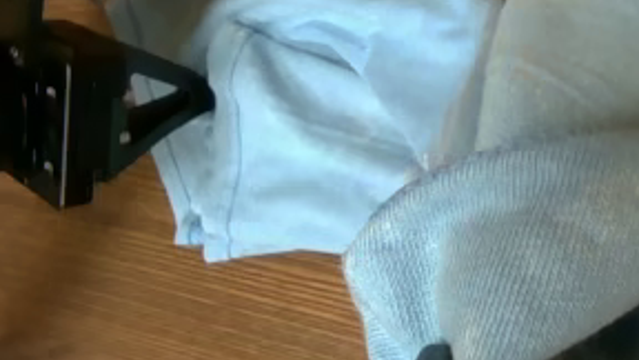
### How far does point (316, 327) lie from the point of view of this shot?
It's 40.5 cm away.

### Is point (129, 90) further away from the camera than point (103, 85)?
Yes

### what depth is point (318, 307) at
It's about 40.2 cm away.

